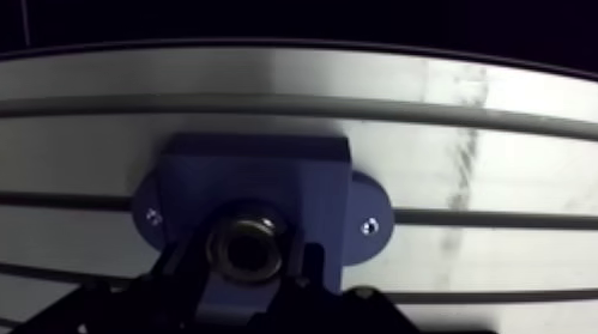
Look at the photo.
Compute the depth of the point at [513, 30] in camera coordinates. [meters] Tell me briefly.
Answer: From where the picture was taken, the point at [513, 30] is about 0.172 meters away.
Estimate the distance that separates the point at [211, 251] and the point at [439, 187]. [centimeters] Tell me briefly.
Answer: Between the point at [211, 251] and the point at [439, 187], the distance is 10.3 centimeters.
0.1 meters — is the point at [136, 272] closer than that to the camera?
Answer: no
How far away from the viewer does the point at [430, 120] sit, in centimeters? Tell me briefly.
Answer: The camera is separated from the point at [430, 120] by 19.1 centimeters.
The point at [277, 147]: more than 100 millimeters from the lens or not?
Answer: yes
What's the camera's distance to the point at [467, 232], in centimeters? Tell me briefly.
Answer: In camera coordinates, the point at [467, 232] has a depth of 20.9 centimeters.
